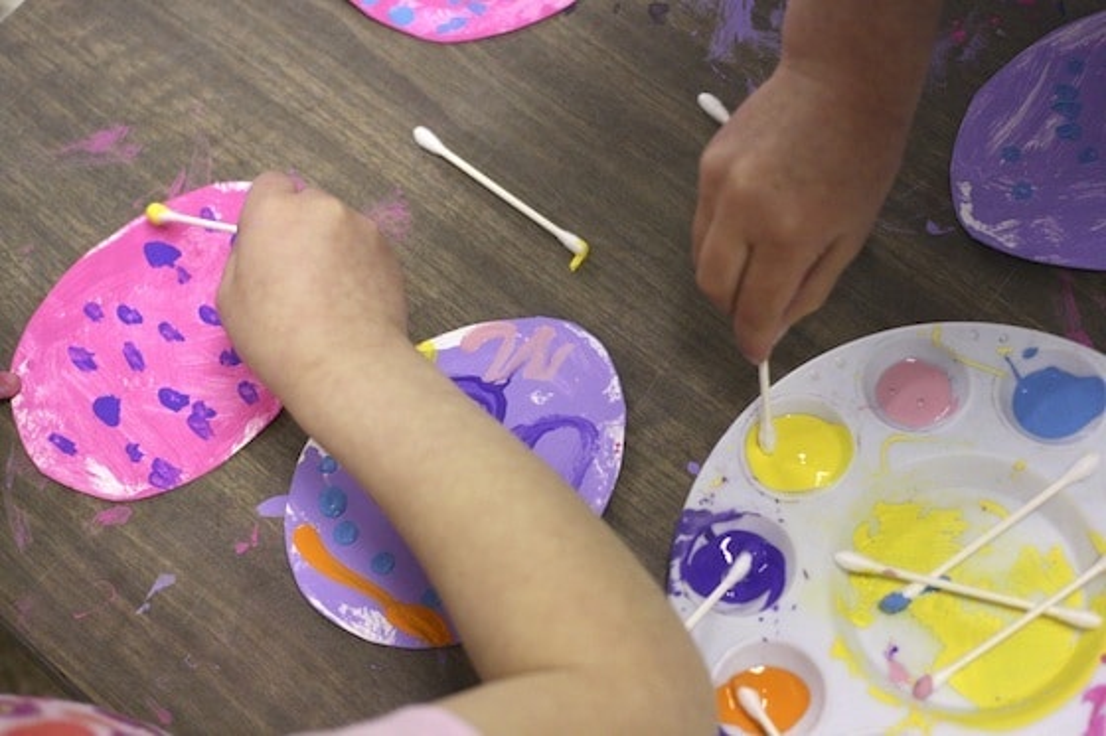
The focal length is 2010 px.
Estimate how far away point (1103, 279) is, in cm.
55.8
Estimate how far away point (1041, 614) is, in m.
0.526
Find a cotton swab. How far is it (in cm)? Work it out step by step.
Location: (964, 590)
Endpoints: (834, 557), (1101, 624)
Apparent span = √((1101 − 834)² + (624 − 557)²) = 275 px
True span ≈ 7.3 cm
Distance = focal length × true span / apparent span = 2010 × 7.3 / 275 = 53.4 cm
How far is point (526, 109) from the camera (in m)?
0.604
